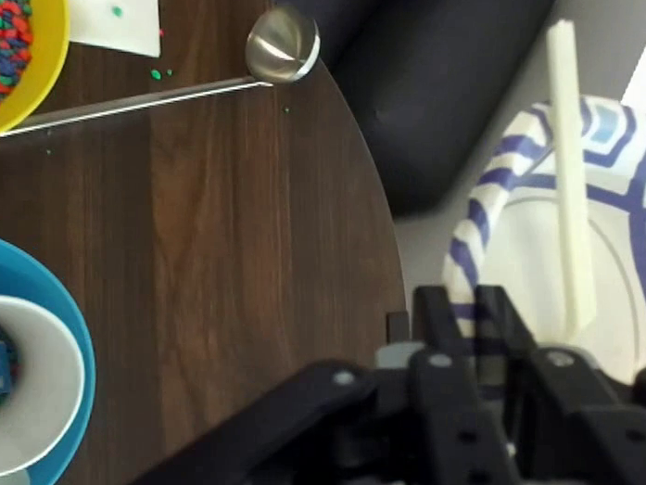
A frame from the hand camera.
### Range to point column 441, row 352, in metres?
0.129

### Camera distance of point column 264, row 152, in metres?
0.566

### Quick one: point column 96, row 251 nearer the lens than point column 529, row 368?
no

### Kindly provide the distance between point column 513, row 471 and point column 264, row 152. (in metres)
0.494

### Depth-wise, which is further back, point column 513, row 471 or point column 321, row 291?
point column 321, row 291

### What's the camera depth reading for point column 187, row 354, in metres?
0.517

